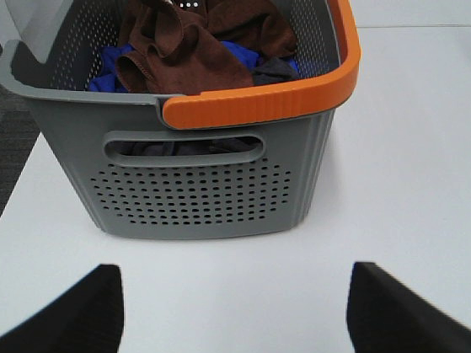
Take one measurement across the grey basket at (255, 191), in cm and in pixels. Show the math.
Real size: about 28.9 cm
Edges: (0, 58), (305, 214)
Apparent size = sqrt((305 - 0)^2 + (214 - 58)^2) = 343 px
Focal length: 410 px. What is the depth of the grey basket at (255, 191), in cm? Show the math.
Distance = focal length * real size / apparent size = 410 * 28.9 / 343 = 34.5 cm
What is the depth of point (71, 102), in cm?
27.5
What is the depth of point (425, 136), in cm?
51.9
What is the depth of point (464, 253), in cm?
40.8
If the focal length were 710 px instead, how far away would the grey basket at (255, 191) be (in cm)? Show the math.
Distance = focal length * real size / apparent size = 710 * 28.9 / 343 = 59.8 cm
